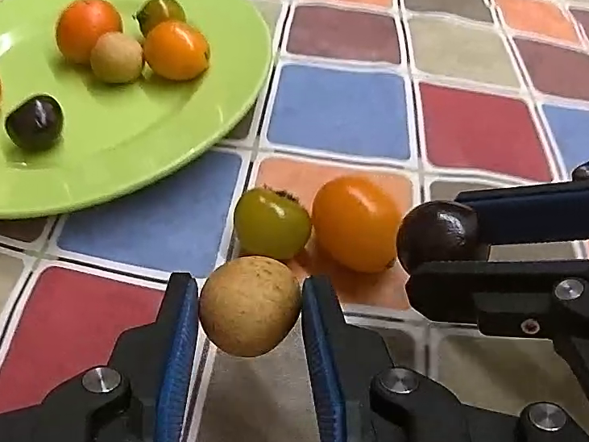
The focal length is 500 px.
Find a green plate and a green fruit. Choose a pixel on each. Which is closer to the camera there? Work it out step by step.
Green plate: at (174, 130), depth ≈ 21.9 cm
Green fruit: at (272, 220), depth ≈ 17.4 cm
Depths: 17.4 < 21.9
Closer: green fruit
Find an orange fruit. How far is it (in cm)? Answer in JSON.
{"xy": [355, 223], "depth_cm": 17.2}
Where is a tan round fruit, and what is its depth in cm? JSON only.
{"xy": [250, 305], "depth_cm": 11.7}
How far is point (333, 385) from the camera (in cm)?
8.4
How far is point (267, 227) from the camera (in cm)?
17.3
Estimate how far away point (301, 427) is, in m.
0.142
